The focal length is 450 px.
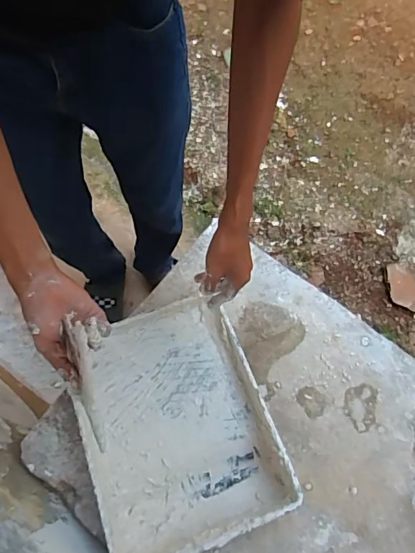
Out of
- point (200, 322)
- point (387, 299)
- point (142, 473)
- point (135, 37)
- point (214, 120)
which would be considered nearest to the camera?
point (135, 37)

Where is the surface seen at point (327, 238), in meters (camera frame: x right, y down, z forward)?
(0.409, -0.133, 1.549)

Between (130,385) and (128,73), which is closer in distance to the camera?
(128,73)

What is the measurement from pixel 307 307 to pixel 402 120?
120.8 cm

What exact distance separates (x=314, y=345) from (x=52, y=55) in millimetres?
612

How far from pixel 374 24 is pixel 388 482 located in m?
1.770

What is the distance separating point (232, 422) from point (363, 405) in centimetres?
22.7

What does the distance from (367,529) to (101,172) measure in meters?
1.214

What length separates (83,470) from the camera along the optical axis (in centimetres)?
73.1

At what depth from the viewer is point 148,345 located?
77.4 centimetres

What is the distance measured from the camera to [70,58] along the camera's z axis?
0.510 metres

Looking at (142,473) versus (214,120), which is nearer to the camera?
(142,473)

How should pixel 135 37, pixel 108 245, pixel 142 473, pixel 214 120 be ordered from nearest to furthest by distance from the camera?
1. pixel 135 37
2. pixel 142 473
3. pixel 108 245
4. pixel 214 120

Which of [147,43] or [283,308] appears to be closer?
[147,43]

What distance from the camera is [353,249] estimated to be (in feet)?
5.047

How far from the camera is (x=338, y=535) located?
71.6 cm

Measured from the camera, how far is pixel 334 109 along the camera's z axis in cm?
170.0

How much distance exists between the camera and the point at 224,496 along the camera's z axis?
0.725m

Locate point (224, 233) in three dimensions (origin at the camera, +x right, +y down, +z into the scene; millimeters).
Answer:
(20, -52, 541)

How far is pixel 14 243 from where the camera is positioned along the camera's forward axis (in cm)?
45.8

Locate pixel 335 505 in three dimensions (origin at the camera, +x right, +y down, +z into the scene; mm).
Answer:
(201, 358, 732)

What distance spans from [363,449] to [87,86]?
69.1 cm

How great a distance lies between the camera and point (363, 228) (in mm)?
1551
